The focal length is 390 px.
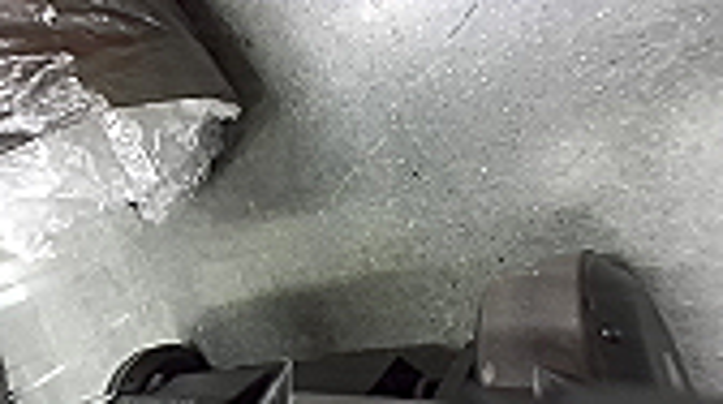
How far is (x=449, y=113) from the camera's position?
0.288m

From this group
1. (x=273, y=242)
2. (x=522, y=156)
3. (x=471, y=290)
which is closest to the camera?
(x=522, y=156)

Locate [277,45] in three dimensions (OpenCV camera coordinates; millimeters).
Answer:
(-77, -145, 360)

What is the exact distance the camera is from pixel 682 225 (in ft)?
0.744

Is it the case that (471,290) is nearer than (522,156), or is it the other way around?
(522,156)

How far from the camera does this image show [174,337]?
0.650 metres

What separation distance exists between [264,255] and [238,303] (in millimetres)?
103

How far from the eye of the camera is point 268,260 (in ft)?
1.480

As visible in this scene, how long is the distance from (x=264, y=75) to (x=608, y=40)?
28.4 centimetres

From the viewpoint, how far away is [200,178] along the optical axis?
0.450m

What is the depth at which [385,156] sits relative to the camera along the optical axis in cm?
32.8

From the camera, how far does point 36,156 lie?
0.313 meters

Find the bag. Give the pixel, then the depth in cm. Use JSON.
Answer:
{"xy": [161, 152], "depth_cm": 35.2}

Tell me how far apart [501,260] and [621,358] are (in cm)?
13.6

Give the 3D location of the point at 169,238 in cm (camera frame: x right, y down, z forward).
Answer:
(-27.8, 5.4, 56.7)

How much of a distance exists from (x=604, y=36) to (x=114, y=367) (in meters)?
1.054

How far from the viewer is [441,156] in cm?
30.0

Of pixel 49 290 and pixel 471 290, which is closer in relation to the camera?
pixel 471 290
